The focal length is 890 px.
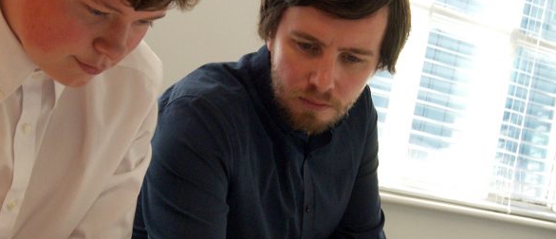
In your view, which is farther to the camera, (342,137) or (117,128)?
(342,137)

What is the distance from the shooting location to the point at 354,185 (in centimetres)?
187

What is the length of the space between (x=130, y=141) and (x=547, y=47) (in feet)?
10.2

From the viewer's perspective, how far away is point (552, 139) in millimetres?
4197

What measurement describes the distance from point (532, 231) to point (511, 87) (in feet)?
2.10

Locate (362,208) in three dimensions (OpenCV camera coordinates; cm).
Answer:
(17, 18, 187)

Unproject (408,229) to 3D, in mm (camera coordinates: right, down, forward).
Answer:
(509, 435, 3556)

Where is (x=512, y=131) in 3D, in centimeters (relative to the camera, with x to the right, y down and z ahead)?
(102, 5, 403)

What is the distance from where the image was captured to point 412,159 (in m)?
3.71

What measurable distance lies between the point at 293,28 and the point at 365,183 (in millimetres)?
387

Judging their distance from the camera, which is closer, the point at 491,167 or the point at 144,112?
the point at 144,112

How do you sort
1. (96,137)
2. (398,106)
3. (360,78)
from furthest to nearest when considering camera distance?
(398,106), (360,78), (96,137)

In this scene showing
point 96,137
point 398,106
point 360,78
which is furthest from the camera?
point 398,106

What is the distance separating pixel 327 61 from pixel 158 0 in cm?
67

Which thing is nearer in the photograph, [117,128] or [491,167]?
[117,128]

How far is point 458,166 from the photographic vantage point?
3.87 meters

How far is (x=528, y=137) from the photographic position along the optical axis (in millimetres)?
4096

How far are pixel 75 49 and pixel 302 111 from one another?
648mm

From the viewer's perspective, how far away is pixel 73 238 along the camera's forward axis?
4.28ft

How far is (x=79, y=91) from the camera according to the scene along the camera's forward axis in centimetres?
131

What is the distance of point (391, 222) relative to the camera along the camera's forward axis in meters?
3.49

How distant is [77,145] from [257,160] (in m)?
0.45

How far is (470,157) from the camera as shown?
3903mm
